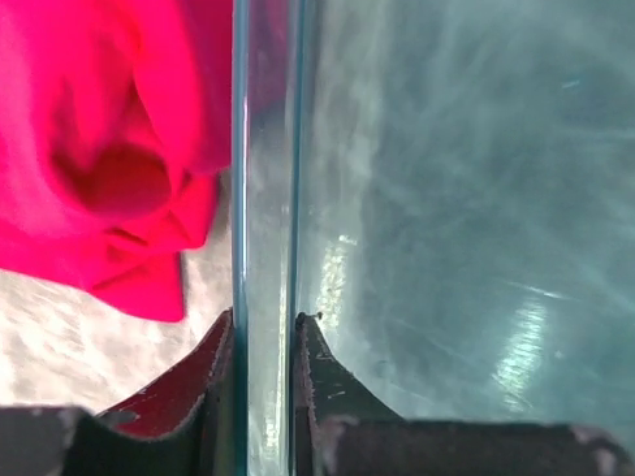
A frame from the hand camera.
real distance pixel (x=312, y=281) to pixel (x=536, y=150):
12.5 centimetres
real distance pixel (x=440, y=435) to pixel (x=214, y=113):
17.4 centimetres
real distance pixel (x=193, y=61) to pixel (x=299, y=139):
9.5 centimetres
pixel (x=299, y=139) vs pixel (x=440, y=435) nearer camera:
pixel (x=440, y=435)
